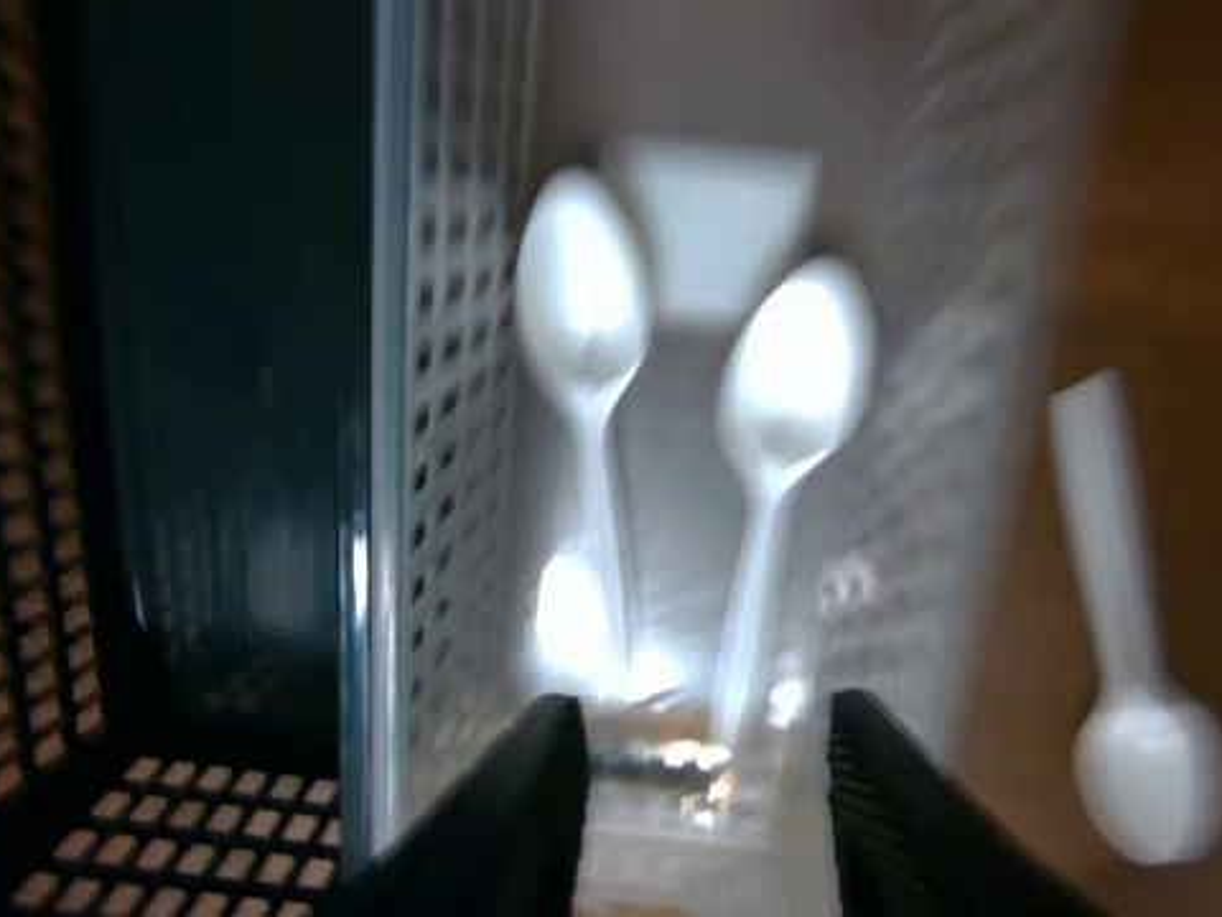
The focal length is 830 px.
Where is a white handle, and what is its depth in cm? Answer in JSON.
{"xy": [1093, 449], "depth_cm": 25.5}
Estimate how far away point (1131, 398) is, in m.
0.250
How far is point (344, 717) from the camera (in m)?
0.289
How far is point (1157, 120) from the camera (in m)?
0.227
